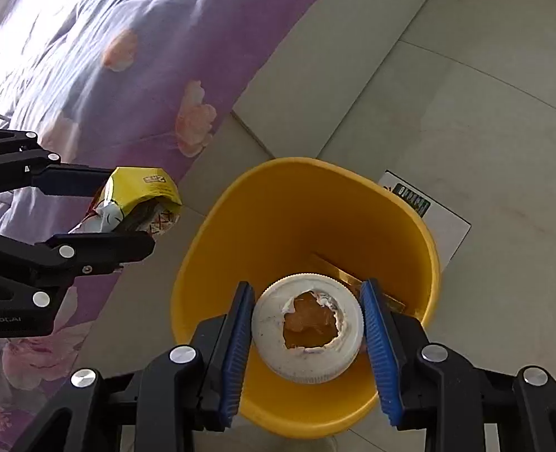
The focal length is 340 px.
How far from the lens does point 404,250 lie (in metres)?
0.325

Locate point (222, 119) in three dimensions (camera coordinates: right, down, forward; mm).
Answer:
(-63, -116, 363)

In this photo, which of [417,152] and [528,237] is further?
[417,152]

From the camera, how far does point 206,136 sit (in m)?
0.357

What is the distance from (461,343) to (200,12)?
2.051 ft

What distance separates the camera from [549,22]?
56.3 cm

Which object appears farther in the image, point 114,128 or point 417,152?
point 417,152

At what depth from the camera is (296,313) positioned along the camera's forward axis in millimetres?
119

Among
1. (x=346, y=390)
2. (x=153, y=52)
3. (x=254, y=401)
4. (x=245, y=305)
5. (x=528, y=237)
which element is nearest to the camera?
(x=245, y=305)

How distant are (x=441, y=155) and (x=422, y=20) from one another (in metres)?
0.395

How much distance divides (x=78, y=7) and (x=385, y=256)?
26.21 inches

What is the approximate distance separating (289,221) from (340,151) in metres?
0.346

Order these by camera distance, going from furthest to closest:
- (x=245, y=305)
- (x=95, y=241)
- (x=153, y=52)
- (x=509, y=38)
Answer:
(x=509, y=38)
(x=153, y=52)
(x=95, y=241)
(x=245, y=305)

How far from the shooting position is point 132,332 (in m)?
0.523

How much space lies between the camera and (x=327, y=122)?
2.188 ft

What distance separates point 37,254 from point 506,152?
0.722m

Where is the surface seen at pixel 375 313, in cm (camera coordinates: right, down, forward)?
(2.9, 2.7, 10.0)

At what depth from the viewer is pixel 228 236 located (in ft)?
1.127

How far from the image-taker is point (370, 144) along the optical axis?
0.676 m

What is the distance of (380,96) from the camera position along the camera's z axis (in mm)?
693

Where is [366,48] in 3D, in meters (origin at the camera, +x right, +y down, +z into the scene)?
(0.177, -0.364, 0.623)

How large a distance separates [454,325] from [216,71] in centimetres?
54.4

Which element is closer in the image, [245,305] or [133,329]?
[245,305]
